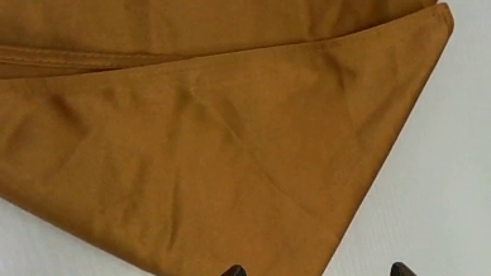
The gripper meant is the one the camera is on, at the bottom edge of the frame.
State whether the cloth at (186,82) appears left or right of the gripper.

With the gripper as reference, the cloth at (186,82) sits to the left.

How far ahead of your fingertips is the cloth at (186,82), counting only the way the gripper faces? Round it.

The axial distance from the jaws to the cloth at (186,82) is 0.14 m.

